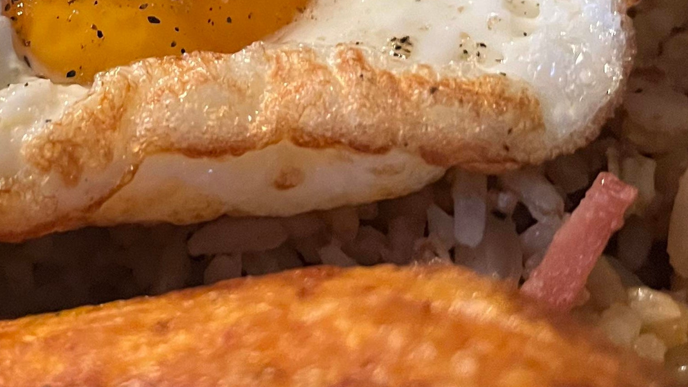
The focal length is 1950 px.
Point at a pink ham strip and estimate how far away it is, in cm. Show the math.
Position in the image: (579, 244)
Edges: (541, 303), (621, 180)
Size in pixels = sqrt((621 - 541)**2 + (303 - 180)**2) = 147 px
Real size ~ 1.6 cm
Distance from the camera = focal length * real size / size in pixels = 1950 * 1.6 / 147 = 21.2 cm
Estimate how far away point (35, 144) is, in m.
0.224
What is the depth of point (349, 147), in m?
0.221
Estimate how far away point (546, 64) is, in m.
0.235
